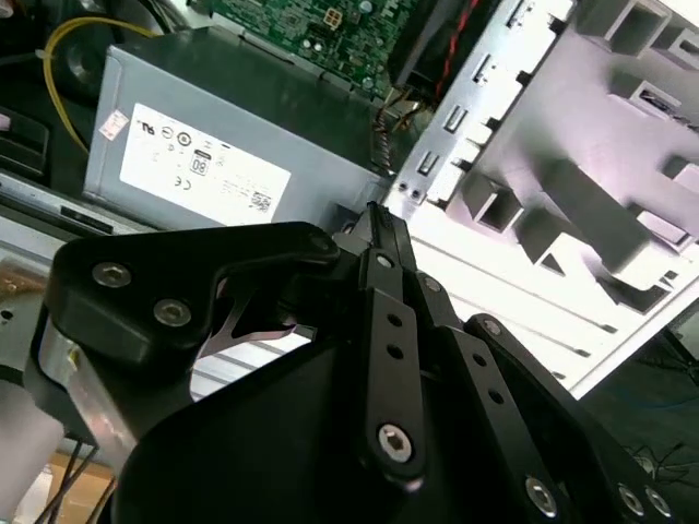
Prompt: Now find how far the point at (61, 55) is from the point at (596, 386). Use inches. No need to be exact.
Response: 73

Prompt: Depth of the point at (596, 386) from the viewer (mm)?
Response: 1629

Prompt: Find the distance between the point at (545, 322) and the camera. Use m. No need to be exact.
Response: 0.45

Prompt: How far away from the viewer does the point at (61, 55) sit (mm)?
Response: 329

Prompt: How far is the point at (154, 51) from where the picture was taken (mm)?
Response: 204

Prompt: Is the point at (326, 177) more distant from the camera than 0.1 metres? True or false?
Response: true

